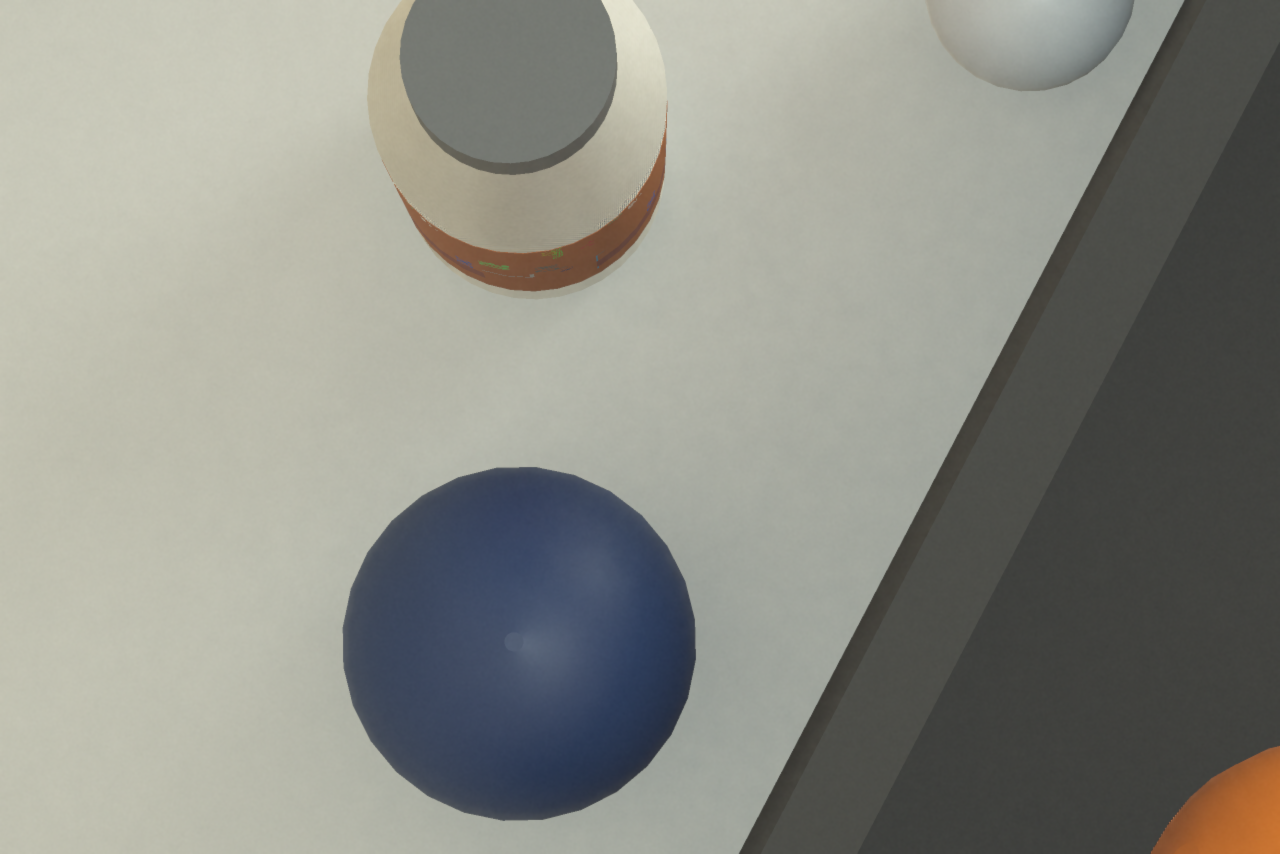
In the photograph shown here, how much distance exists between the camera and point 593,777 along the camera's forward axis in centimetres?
63.8

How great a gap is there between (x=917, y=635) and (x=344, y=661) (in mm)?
98

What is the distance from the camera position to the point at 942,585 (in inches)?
23.92

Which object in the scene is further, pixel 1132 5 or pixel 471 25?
pixel 1132 5

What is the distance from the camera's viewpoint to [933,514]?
62.2 cm

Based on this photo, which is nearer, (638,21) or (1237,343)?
(638,21)

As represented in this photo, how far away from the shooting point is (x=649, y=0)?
2.260ft

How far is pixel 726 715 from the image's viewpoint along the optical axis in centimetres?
68.1

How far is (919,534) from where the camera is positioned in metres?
0.633

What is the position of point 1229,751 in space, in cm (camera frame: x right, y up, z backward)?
(9.8, -5.4, -67.8)

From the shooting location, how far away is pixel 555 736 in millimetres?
629

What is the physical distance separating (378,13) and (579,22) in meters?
0.131

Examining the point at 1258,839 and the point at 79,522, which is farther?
the point at 79,522

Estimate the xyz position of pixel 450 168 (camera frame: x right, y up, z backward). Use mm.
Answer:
(-27, 37, -583)

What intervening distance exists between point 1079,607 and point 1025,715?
2.0 centimetres

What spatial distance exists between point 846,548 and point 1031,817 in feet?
0.178

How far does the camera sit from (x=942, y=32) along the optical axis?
0.667 metres
